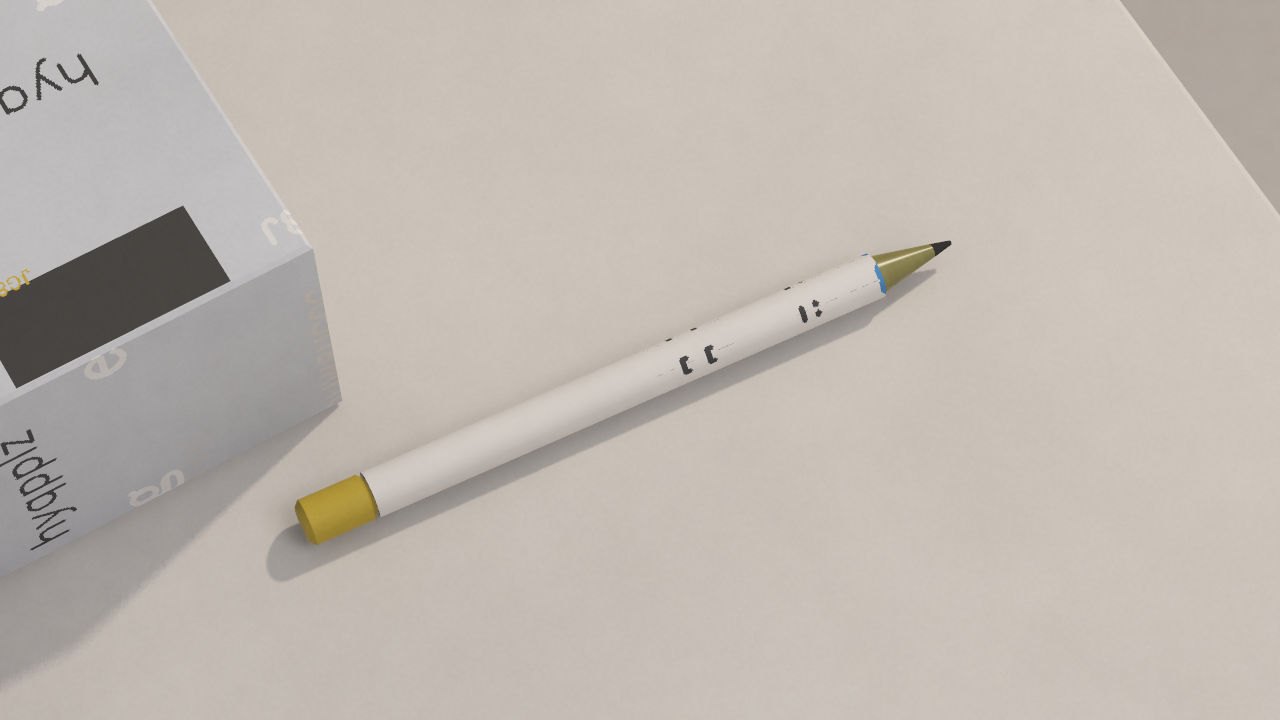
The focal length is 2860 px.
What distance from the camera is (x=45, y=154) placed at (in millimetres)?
485

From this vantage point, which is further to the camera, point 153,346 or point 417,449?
point 417,449

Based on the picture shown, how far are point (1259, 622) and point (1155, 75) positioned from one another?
117 mm

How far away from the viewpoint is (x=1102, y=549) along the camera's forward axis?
50.8 centimetres

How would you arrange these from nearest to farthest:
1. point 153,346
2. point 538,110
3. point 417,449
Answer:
point 153,346
point 417,449
point 538,110

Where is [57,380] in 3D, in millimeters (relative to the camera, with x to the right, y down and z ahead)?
(-95, 3, 465)

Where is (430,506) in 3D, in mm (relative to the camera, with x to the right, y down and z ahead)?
(-38, 26, 513)

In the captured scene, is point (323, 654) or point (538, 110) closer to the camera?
point (323, 654)

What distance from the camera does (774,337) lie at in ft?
1.716

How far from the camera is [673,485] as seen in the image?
1.688ft

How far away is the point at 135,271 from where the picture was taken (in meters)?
0.474

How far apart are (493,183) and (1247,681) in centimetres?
16.8

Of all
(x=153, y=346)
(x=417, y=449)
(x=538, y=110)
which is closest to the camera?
(x=153, y=346)

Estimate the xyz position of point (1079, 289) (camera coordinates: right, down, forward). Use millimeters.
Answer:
(82, -13, 535)

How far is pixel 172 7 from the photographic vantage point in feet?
1.862

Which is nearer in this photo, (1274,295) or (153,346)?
(153,346)

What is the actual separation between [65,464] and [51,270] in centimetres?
3.5

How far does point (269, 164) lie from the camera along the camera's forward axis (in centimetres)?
54.9

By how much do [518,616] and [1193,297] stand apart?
0.141 metres

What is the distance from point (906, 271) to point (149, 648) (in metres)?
0.154

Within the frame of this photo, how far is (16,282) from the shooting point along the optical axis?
473 mm

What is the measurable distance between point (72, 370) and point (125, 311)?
0.043 feet

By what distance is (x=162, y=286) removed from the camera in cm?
47.2
